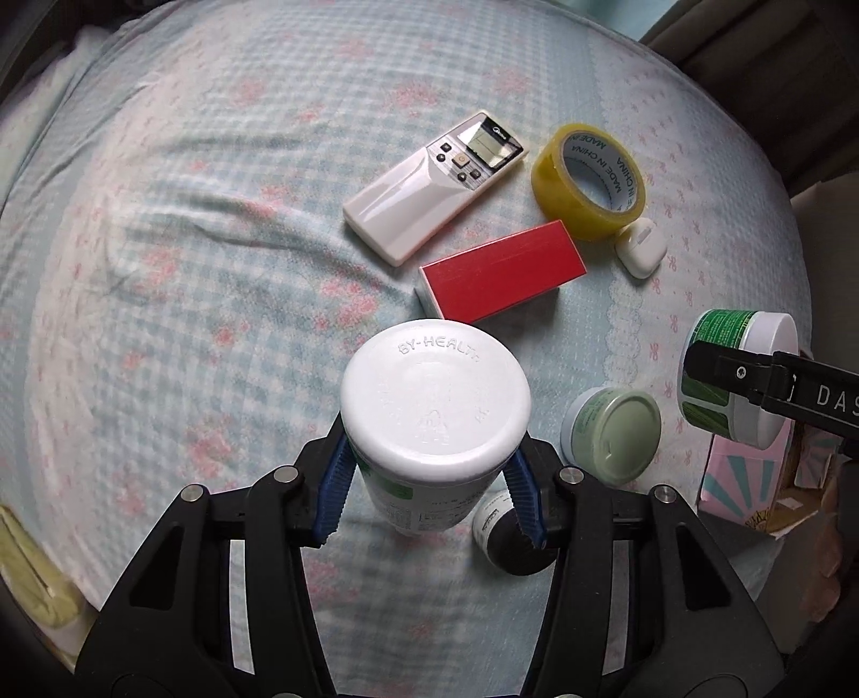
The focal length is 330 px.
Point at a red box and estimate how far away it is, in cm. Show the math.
Position in the image: (466, 286)
Opposite edges: (487, 243), (510, 306)
Size in the image = √((510 - 487)² + (306 - 243)²) = 67 px
Real size ≈ 4.1 cm
Depth = focal length × real size / size in the image = 330 × 4.1 / 67 = 20.2 cm
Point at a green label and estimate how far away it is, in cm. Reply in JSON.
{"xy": [714, 326], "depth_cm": 11.7}
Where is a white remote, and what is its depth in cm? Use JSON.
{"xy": [422, 192], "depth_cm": 21.6}
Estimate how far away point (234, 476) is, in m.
0.185
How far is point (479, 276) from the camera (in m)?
0.190
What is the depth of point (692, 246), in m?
0.264
